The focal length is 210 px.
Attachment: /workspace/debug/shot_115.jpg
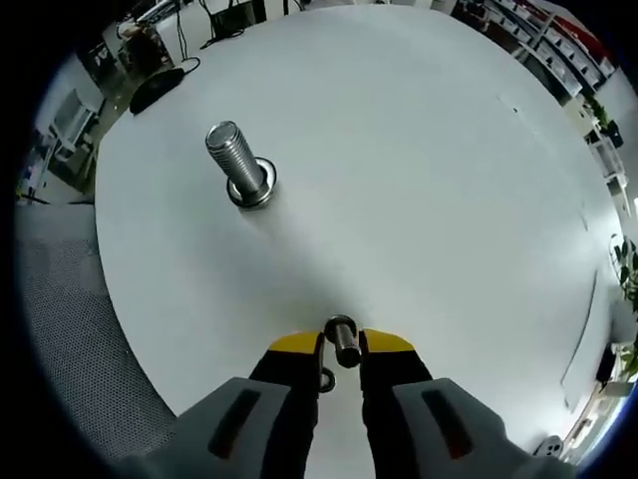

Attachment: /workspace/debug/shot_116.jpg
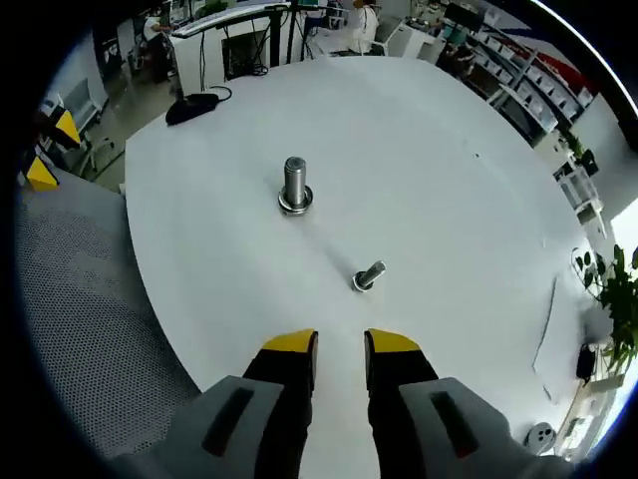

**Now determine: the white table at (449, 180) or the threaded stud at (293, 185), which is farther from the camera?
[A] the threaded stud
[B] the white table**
B

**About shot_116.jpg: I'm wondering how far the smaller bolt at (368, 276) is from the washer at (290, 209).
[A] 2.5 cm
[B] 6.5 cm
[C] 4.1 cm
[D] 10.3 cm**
D

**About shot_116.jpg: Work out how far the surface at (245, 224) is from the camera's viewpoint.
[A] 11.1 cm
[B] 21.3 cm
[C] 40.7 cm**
B

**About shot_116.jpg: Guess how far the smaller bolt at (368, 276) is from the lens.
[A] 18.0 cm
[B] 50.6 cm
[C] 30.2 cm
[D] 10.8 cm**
A

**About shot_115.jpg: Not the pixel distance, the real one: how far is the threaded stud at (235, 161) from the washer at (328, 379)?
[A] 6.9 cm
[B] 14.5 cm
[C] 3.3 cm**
B

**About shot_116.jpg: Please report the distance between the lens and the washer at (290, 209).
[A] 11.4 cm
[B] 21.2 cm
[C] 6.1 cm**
B

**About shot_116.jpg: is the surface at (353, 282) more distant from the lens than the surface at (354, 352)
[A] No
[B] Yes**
B

